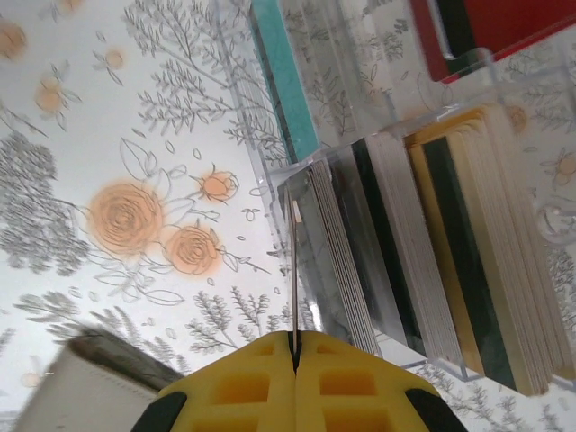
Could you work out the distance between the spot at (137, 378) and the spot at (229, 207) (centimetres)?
11.0 cm
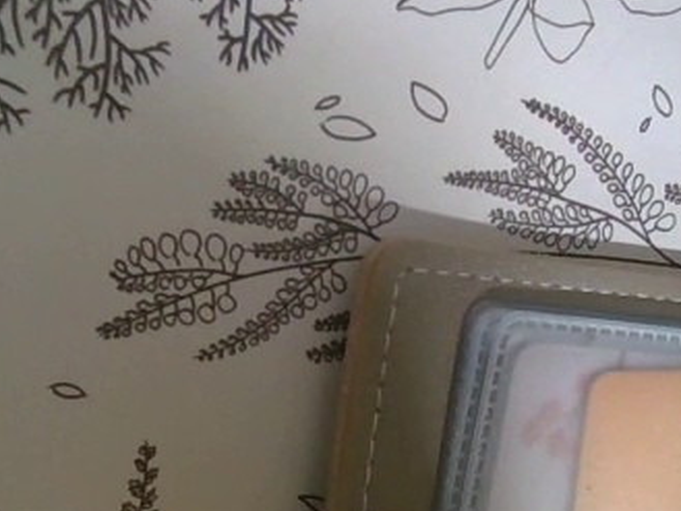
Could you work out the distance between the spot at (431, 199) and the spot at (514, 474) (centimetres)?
3.3 cm
